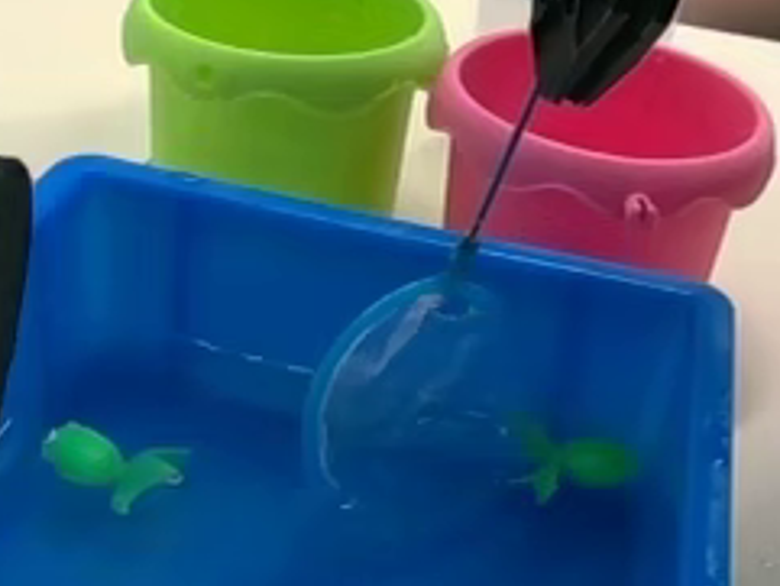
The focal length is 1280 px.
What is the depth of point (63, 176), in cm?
37.3
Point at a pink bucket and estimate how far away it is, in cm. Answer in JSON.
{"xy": [635, 176], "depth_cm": 39.4}
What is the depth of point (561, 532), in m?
0.350
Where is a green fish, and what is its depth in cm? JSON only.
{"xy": [82, 458], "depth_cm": 35.1}
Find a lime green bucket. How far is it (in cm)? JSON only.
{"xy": [292, 63], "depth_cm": 43.9}
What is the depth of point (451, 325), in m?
0.357
